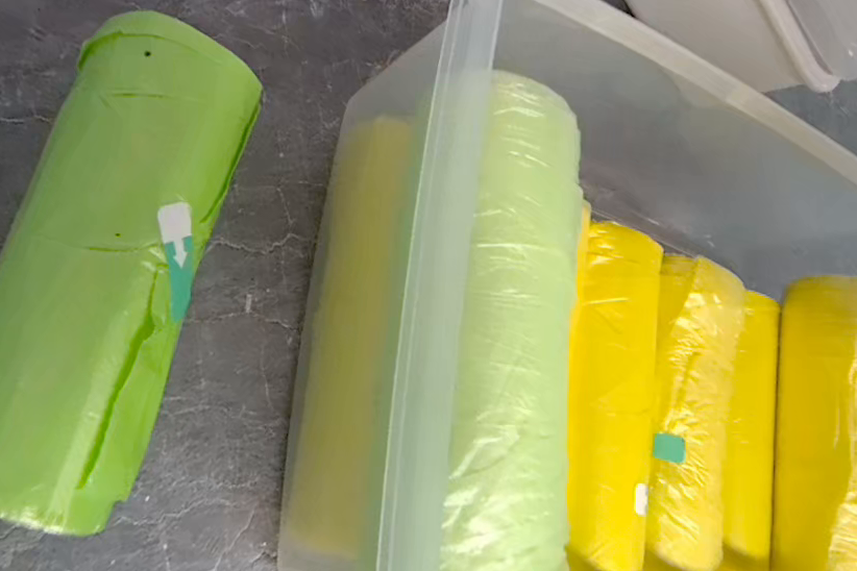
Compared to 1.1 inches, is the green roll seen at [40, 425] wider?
Yes
